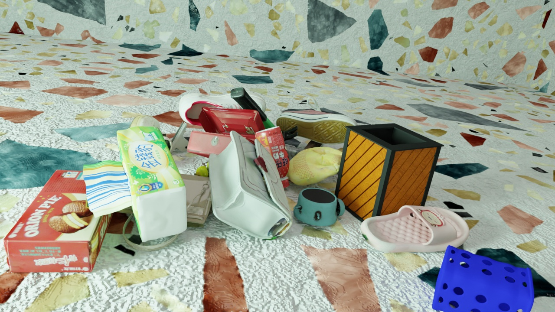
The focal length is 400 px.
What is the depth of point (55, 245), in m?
0.639
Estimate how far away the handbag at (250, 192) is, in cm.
75.7
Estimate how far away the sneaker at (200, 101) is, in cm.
105.2
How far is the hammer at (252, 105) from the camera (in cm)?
101.7
